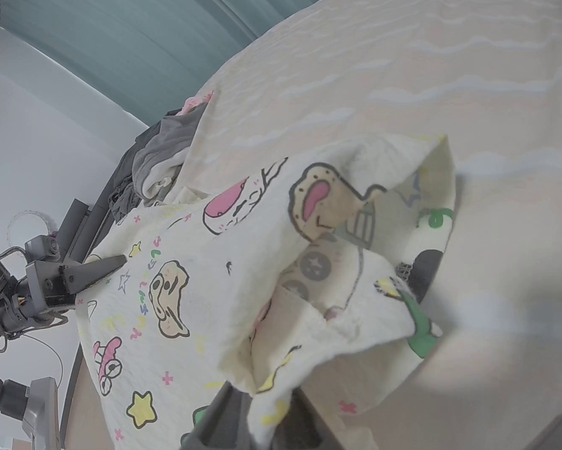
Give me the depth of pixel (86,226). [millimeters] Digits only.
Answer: 1642
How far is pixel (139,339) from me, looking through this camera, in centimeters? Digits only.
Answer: 11.0
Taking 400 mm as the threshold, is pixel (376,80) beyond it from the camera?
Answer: nope
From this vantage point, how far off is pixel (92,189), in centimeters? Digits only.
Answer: 174.5
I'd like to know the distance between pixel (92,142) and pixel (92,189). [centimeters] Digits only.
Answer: 49.5
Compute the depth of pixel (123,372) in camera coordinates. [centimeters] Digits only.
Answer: 9.5
